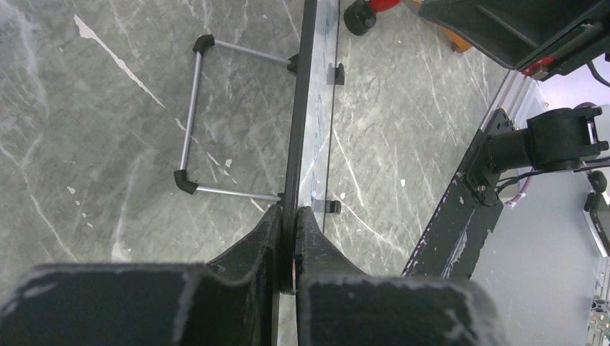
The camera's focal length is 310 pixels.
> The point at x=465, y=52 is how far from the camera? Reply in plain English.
The point at x=465, y=52 sits about 55.7 cm away.
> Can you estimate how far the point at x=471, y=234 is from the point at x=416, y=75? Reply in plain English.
Looks like 26.2 cm.
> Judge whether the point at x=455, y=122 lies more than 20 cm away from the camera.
Yes.
